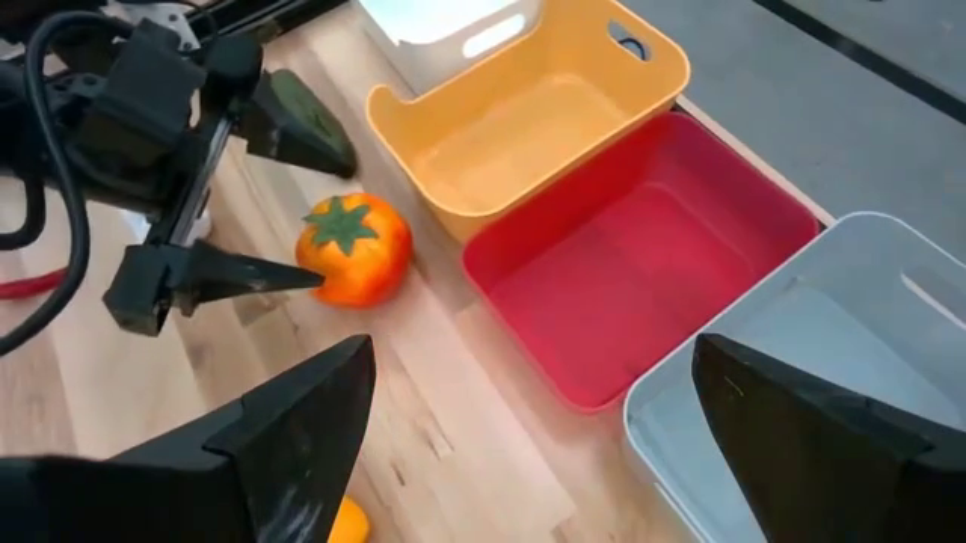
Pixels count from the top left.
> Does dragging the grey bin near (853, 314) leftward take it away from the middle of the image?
no
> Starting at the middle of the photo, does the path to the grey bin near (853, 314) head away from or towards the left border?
away from
